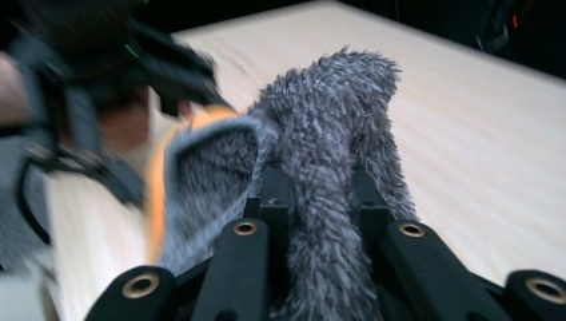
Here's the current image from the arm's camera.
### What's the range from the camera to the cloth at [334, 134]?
0.089 m

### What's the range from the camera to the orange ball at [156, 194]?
0.113 m

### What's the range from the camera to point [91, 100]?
0.166 m

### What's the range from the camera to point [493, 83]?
0.402 m

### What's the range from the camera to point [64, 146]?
0.150 m

